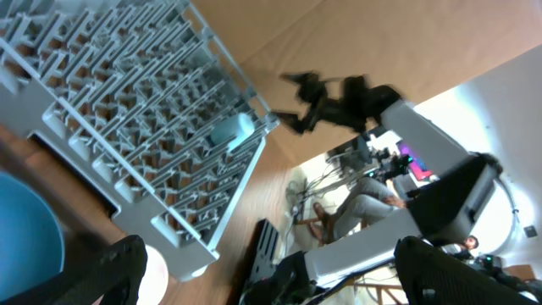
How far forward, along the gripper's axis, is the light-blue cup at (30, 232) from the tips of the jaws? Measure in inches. 6.4 inches
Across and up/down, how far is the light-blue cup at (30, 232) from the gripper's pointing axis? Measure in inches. 10.7 inches to the left; 5.6 inches down
